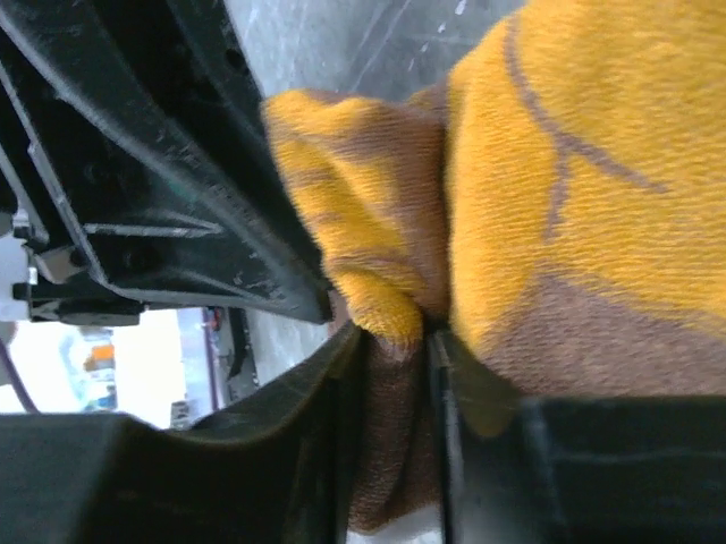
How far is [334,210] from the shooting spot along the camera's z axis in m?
0.13

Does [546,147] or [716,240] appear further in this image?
[546,147]

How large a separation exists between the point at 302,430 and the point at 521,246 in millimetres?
59

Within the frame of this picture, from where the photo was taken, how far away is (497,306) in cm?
10.8

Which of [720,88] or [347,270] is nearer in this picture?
[720,88]

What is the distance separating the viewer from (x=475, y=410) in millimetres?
75

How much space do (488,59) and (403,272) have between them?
55 mm

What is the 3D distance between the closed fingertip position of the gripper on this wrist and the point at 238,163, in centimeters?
7.0

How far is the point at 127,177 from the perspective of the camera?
15.9 cm

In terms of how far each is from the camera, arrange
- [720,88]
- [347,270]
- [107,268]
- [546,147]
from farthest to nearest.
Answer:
[107,268] → [347,270] → [546,147] → [720,88]

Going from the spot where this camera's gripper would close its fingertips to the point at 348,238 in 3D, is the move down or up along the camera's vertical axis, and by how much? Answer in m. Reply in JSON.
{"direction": "up", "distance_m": 0.027}

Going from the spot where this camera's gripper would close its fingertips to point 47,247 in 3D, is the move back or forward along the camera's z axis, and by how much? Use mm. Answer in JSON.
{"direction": "forward", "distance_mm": 19}

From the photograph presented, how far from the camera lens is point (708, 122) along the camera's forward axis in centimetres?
7.3

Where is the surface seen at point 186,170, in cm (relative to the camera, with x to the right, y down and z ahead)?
(-4.6, -2.7, 13.6)

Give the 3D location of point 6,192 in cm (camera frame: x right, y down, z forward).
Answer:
(-16.4, -3.7, 24.6)

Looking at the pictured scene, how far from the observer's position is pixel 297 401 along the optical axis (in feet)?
0.27

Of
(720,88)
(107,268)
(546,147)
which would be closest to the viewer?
(720,88)

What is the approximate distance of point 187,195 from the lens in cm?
14.5

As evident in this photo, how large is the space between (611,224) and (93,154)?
0.14 meters

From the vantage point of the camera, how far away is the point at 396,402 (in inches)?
4.97

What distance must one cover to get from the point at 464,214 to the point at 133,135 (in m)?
0.09

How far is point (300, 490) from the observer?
0.07m

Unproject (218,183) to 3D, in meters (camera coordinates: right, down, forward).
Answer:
(-0.038, -0.024, 0.137)

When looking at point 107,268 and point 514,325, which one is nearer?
point 514,325

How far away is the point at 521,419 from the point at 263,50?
1.157 feet

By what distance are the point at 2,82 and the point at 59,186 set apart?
0.03 metres

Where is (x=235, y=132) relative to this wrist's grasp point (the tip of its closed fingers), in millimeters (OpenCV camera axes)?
(-48, -59, 1)
